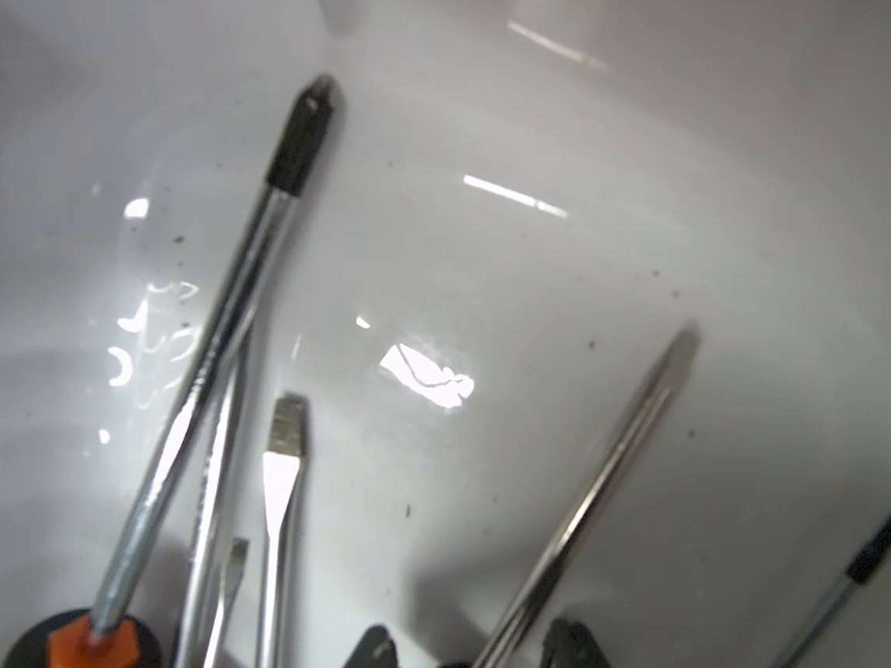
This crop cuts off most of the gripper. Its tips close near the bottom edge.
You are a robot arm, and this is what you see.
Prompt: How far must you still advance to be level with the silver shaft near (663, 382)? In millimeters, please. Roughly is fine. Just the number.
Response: 13

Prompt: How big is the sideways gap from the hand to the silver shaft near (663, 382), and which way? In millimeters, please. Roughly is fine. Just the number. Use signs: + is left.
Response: -31

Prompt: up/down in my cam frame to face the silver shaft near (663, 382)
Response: up

